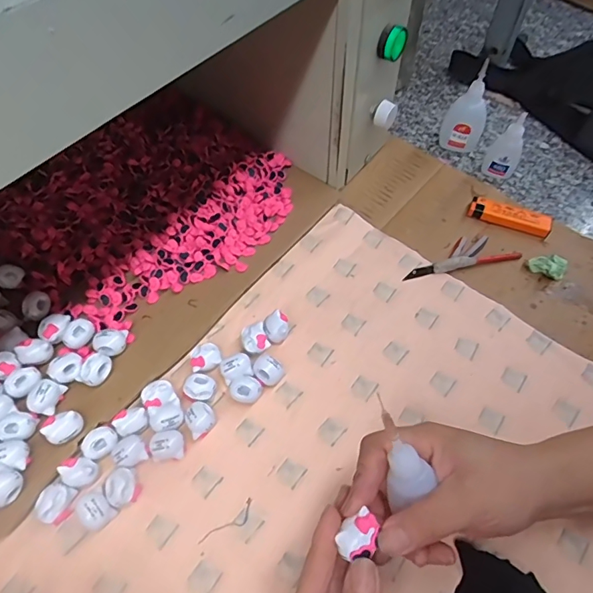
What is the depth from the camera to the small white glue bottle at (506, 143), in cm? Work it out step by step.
Edges: (523, 112), (502, 179)
True size across the view ~ 7.6 cm
Size in pixels = sqrt((523 - 502)**2 + (179 - 112)**2) = 70 px
Focal length ~ 470 px
Distance = focal length * true size / size in pixels = 470 * 7.6 / 70 = 51.0 cm
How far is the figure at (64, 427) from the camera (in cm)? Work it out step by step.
Edges: (43, 436), (82, 417)
True size across the view ~ 3.1 cm
Size in pixels = sqrt((82 - 43)**2 + (436 - 417)**2) = 43 px
Distance = focal length * true size / size in pixels = 470 * 3.1 / 43 = 33.9 cm
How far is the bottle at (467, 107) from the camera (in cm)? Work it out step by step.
Edges: (488, 57), (456, 152)
True size across the view ~ 10.9 cm
Size in pixels = sqrt((488 - 456)**2 + (152 - 57)**2) = 100 px
Distance = focal length * true size / size in pixels = 470 * 10.9 / 100 = 51.2 cm
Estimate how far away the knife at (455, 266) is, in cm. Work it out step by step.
Edges: (406, 275), (520, 253)
True size across the view ~ 11.2 cm
Size in pixels = sqrt((520 - 406)**2 + (275 - 253)**2) = 116 px
Distance = focal length * true size / size in pixels = 470 * 11.2 / 116 = 45.4 cm
